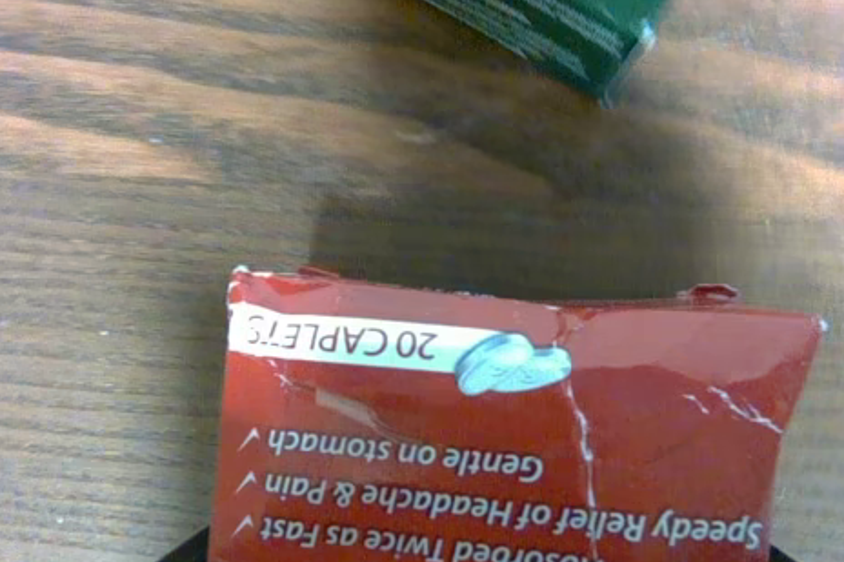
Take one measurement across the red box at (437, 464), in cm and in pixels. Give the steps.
Physical span ≈ 6.2 cm
Opposite edges: (219, 455), (773, 478)
Apparent span = sqrt((773 - 219)^2 + (478 - 455)^2) = 554 px
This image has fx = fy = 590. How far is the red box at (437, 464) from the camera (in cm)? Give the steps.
Distance = focal length * physical span / apparent span = 590 * 6.2 / 554 = 6.6 cm
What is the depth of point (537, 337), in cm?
6.5
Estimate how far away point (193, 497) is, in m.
0.103
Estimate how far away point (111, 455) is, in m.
0.104
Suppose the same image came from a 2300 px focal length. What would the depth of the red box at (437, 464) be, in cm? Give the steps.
Distance = focal length * physical span / apparent span = 2300 * 6.2 / 554 = 25.7 cm
